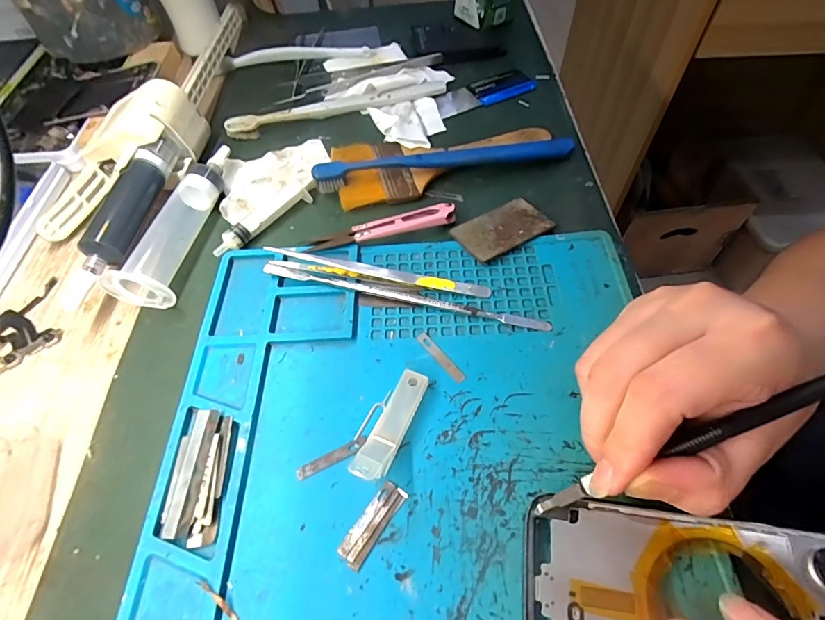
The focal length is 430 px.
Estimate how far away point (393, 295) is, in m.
0.248
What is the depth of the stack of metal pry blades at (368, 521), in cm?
18.9
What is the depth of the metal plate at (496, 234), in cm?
27.8
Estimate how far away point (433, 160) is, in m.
0.299
